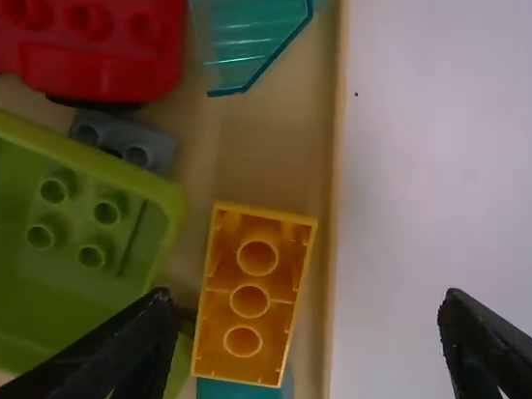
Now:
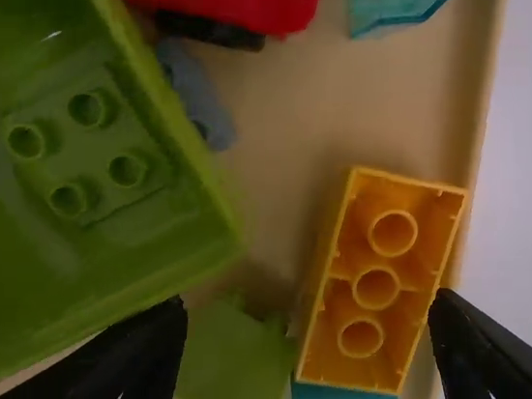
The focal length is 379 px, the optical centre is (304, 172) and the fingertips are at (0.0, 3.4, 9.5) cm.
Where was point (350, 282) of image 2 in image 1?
[228, 296]
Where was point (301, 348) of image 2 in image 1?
[192, 348]
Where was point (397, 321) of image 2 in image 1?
[273, 327]
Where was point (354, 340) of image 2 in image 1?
[237, 343]
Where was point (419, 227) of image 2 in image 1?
[279, 252]
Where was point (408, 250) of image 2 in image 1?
[273, 271]
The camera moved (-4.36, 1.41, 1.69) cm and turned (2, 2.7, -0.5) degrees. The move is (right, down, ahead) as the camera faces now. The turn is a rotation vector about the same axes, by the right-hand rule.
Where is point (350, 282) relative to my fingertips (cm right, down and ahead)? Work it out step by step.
Match in image 1: (228, 296)
Lens distortion: small
Without the rotation = (228, 296) rotated by (-2, -2.7, 0.5) degrees = (207, 311)
Disparity in x = 207 - 350 = -143 px
Pixels from centre = 207 - 304 = -97 px
Depth = (focal length * move right - pixels from centre * move ahead) / disparity = (379 * (-4.36) - (-97) * 1.69) / (-143) = (-1652.44 - (-163.93)) / (-143) = -1488.51 / (-143) = 10.4 cm
Right of the camera = (x - centre x) * depth / focal length = (350 - 304) * 10.4 / 379 = 1.3 cm
Down from the camera = (y - centre y) * depth / focal length = (282 - 172) * 10.4 / 379 = 3.0 cm
From the fingertips = (right, down, depth) - fingertips = (1.3, 3.0, 10.4) - (0.0, 3.4, 9.5) = (1.3, -0.4, 0.9) cm
Between the fingers? maybe
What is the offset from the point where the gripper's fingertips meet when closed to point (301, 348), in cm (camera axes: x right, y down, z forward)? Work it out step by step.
Match in image 1: (192, 348)
Lens distortion: small
Without the rotation = (192, 348) rotated by (-2, -2.7, 0.5) degrees = (169, 366)
Disparity in x = 169 - 301 = -132 px
Pixels from centre = 169 - 304 = -135 px
Depth = (focal length * move right - pixels from centre * move ahead) / disparity = (379 * (-4.36) - (-135) * 1.69) / (-132) = (-1652.44 - (-228.15)) / (-132) = -1424.29 / (-132) = 10.8 cm
Right of the camera = (x - centre x) * depth / focal length = (301 - 304) * 10.8 / 379 = -0.1 cm
Down from the camera = (y - centre y) * depth / focal length = (348 - 172) * 10.8 / 379 = 5.0 cm
From the fingertips = (right, down, depth) - fingertips = (-0.1, 5.0, 10.8) - (0.0, 3.4, 9.5) = (-0.1, 1.6, 1.3) cm
Between the fingers? no
